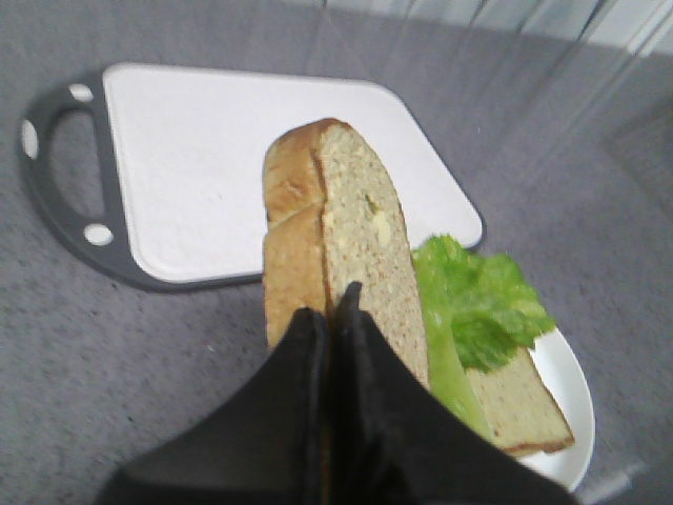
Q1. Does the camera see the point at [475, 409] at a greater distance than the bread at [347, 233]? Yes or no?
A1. yes

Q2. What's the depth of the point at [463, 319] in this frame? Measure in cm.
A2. Maybe 33.7 cm.

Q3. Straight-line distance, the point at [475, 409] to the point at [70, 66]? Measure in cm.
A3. Roughly 40.3 cm.

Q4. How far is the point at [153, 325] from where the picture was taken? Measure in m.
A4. The depth is 0.309 m.

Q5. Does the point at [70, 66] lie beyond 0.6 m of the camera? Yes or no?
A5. no

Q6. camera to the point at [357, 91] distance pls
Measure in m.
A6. 0.544 m or so.

